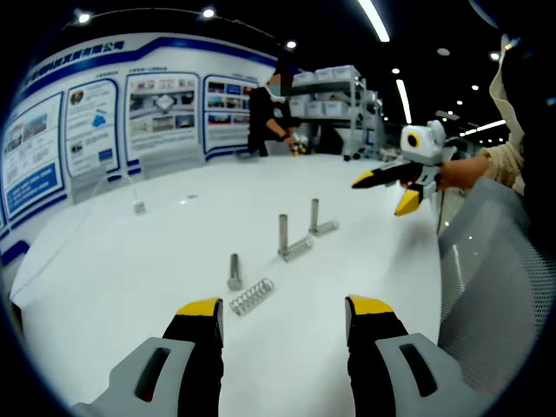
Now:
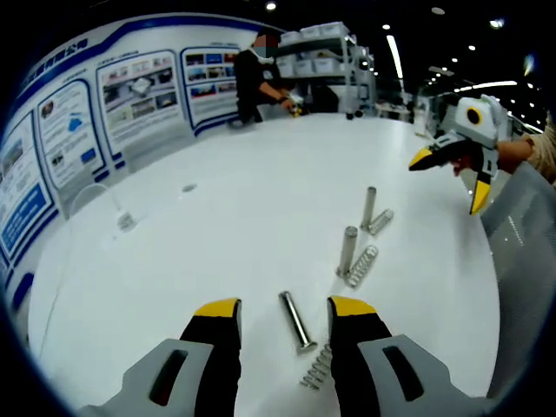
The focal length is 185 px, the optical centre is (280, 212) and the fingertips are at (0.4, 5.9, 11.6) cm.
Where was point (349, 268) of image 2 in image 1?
[286, 249]
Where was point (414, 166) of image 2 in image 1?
[357, 185]
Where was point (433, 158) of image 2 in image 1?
[376, 179]
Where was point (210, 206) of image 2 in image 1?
[207, 209]
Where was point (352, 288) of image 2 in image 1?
[285, 262]
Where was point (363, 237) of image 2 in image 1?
[307, 236]
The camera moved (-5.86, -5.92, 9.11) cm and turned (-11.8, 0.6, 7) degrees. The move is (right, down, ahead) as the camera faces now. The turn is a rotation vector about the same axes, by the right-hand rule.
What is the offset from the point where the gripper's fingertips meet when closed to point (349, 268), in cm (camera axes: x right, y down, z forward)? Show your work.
In image 1: (286, 249)
Lens distortion: too large to triangulate
Estimated depth ≈ 16.8 cm
Right of the camera ≈ 6.8 cm
Down from the camera ≈ 5.6 cm
From the fingertips = (right, down, depth) - fingertips = (6.8, 5.6, 16.8) - (0.4, 5.9, 11.6) = (6.4, -0.3, 5.2) cm
Would the fingertips close on that exact spot? no
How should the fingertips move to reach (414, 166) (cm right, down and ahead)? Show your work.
In image 1: (357, 185)
Lens distortion: too large to triangulate
Estimated depth ≈ 20.1 cm
Right of the camera ≈ 18.6 cm
Down from the camera ≈ -6.4 cm
From the fingertips = (right, down, depth) - fingertips = (18.6, -6.4, 20.1) - (0.4, 5.9, 11.6) = (18.2, -12.3, 8.5) cm
Would the fingertips close on that exact spot? no
